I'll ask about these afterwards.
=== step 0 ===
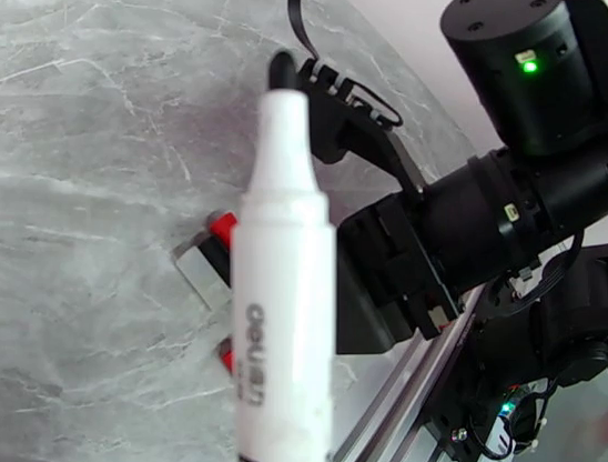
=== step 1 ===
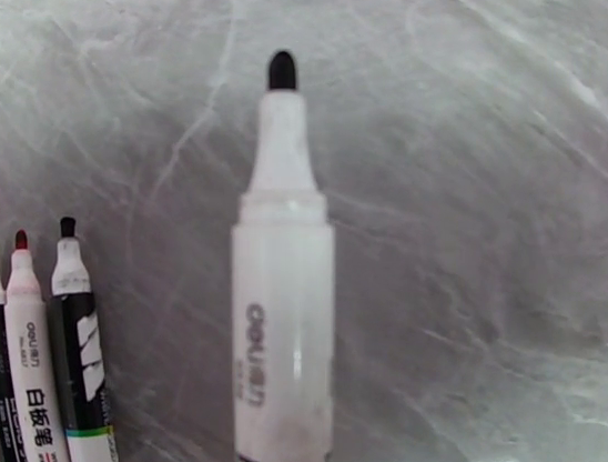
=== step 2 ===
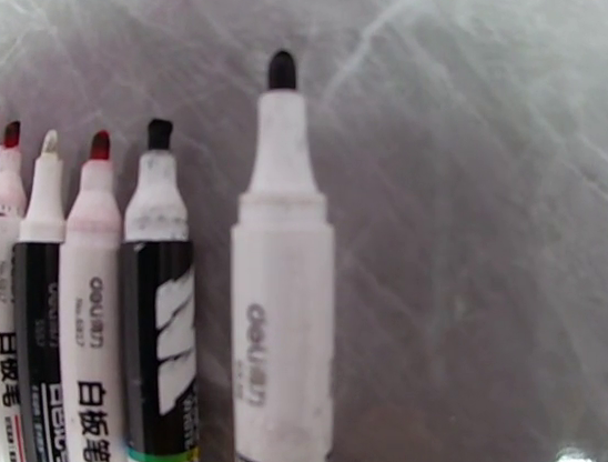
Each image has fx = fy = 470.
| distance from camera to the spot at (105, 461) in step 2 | 3.2 inches |
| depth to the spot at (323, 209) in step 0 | 2.5 inches |
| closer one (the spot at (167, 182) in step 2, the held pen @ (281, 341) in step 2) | the held pen @ (281, 341) in step 2 |
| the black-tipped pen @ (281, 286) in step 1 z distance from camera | 2.4 inches |
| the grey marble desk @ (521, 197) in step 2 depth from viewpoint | 3.5 inches |
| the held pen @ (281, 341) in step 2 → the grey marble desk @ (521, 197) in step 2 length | 2.3 inches |
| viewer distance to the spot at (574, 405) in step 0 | 17.6 inches |
